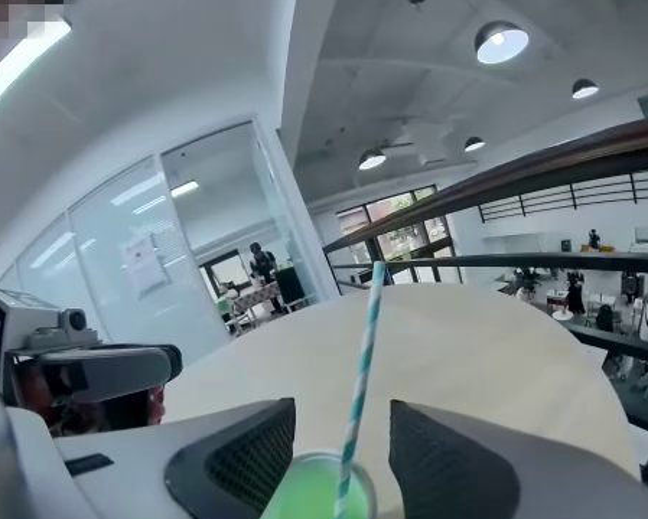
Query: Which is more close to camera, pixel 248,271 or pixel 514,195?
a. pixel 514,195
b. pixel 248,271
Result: a
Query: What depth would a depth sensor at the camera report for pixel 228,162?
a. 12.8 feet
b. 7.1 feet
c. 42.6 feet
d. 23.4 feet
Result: a
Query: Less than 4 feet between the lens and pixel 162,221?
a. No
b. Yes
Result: a
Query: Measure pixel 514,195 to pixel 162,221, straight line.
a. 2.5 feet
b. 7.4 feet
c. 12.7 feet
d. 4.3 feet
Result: b
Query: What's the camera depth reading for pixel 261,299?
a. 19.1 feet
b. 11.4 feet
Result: b
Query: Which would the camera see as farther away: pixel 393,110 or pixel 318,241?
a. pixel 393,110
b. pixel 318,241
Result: a
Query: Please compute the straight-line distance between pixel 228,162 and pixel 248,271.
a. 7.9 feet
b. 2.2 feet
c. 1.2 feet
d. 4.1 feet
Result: a
